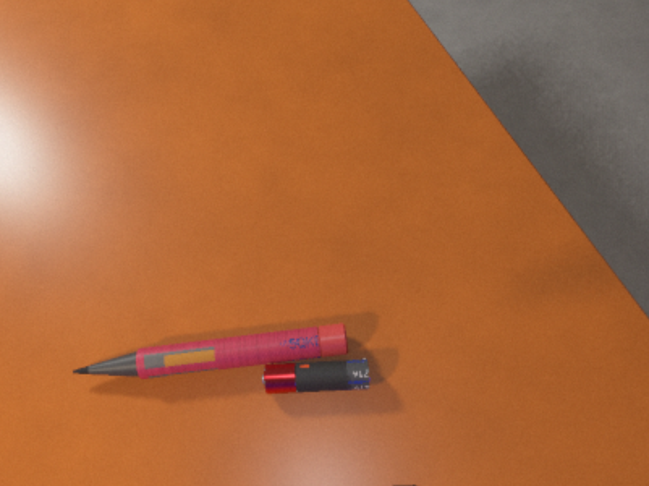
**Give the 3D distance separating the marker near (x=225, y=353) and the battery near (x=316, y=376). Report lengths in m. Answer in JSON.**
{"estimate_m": 0.045}

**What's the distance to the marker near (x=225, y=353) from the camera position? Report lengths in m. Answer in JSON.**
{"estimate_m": 0.292}

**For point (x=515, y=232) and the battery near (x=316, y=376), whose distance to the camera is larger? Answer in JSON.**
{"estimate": "point (x=515, y=232)"}

